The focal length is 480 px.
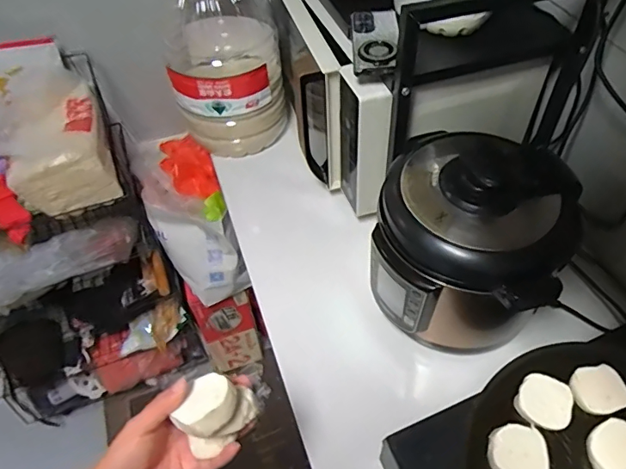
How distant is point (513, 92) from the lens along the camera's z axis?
77.8cm

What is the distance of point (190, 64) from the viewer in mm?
1083

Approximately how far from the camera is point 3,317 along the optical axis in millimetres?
1300

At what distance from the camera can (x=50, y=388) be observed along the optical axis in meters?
1.428

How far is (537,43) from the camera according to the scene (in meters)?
0.741

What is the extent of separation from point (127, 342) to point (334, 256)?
766mm

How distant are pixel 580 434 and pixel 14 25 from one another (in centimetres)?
115.1

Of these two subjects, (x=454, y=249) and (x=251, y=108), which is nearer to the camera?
(x=454, y=249)

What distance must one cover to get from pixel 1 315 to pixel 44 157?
24.66 inches

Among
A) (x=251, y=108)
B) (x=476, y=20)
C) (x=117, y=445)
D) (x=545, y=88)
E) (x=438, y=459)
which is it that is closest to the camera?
(x=117, y=445)

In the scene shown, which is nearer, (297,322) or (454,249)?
(454,249)

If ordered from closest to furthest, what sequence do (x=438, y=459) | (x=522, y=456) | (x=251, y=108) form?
(x=522, y=456)
(x=438, y=459)
(x=251, y=108)

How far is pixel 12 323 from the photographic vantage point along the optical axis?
131.5 centimetres

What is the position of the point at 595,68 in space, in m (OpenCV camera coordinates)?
(0.440, -0.258, 0.693)

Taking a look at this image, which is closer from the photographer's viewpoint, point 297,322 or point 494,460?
point 494,460

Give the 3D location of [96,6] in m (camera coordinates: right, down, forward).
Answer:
(-0.394, -0.423, 0.913)

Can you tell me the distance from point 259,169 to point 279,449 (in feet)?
2.639

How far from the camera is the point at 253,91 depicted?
0.925 meters

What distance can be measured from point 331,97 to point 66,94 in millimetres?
580

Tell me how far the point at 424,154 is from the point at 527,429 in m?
0.387

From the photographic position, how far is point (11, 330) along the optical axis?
131.9 cm

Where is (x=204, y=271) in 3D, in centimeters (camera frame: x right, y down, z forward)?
(-24.6, 8.4, 115.0)

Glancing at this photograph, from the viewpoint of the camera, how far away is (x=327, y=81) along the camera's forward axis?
755mm
